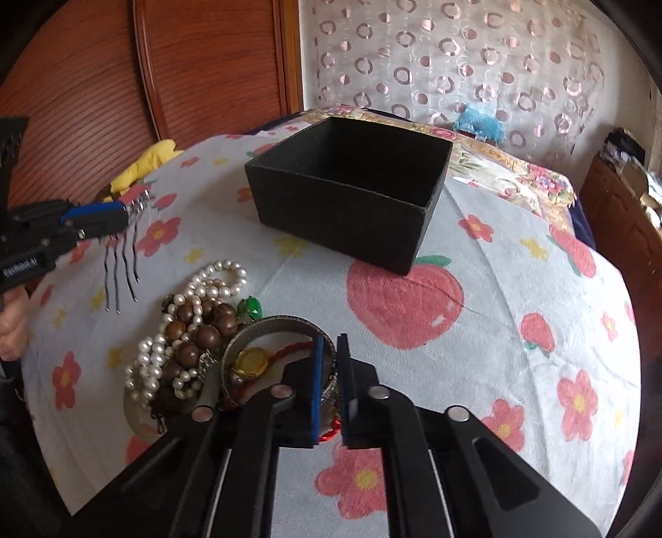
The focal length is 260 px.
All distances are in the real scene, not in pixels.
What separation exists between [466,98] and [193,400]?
6.976ft

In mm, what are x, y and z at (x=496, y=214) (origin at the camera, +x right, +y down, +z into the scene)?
(167, -65, 211)

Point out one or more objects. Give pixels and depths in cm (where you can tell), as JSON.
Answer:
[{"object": "red cord bracelet", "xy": [289, 350]}, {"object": "pearl necklace", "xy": [215, 282]}, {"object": "open black box", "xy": [352, 186], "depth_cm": 13.4}, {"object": "silver bangle", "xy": [273, 327]}, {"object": "green stone", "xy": [250, 308], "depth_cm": 14.4}]

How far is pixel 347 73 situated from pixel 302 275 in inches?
86.15

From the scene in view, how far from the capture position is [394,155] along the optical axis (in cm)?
21.8

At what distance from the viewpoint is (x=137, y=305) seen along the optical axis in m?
0.16

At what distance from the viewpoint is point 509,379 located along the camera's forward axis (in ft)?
0.38

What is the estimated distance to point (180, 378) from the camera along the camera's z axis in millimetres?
104

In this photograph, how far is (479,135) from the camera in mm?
1348

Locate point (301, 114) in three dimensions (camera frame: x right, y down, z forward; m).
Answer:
(-0.147, -0.853, 1.115)

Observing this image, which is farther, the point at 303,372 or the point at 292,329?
the point at 292,329

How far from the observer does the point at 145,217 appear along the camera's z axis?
0.23 m

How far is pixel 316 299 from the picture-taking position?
0.520 feet

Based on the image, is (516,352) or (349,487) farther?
(516,352)

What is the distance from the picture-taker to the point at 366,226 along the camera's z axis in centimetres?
15.0

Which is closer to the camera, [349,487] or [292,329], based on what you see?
[349,487]

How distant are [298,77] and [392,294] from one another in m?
2.37

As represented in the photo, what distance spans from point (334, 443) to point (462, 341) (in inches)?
3.67
